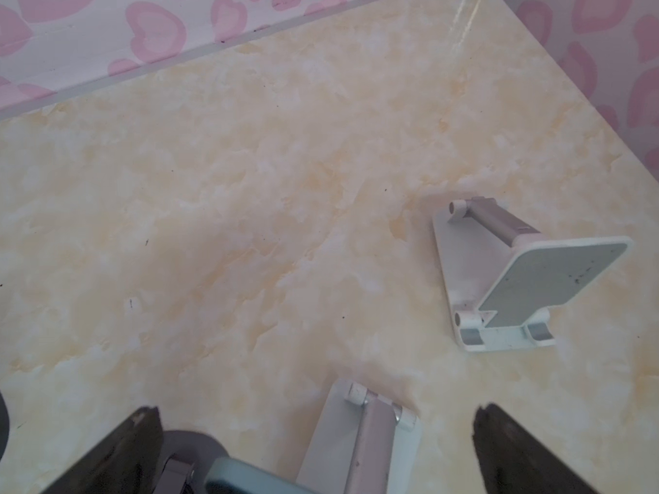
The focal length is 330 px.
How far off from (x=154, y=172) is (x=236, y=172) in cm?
7.3

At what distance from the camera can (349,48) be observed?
344mm

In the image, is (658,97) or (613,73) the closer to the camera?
(658,97)

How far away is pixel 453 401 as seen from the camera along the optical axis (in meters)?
0.239

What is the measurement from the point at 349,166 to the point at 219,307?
161 millimetres

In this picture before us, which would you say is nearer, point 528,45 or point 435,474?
point 435,474

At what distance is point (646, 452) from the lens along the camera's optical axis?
237 millimetres

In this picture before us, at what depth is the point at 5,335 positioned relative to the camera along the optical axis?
235 millimetres

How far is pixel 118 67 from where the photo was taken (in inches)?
13.15

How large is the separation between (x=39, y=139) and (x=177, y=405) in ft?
0.871

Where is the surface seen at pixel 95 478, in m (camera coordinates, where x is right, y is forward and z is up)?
(-0.051, 0.069, -0.047)

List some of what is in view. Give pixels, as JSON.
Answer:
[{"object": "white stand", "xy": [361, 446]}]

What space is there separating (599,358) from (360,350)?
17.9 cm

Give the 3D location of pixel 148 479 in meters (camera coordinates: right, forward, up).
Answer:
(-0.053, 0.094, -0.064)

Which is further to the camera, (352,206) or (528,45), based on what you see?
(528,45)

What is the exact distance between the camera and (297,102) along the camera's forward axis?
1.044 feet

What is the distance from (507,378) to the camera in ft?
0.810

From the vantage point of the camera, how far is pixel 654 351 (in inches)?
10.22
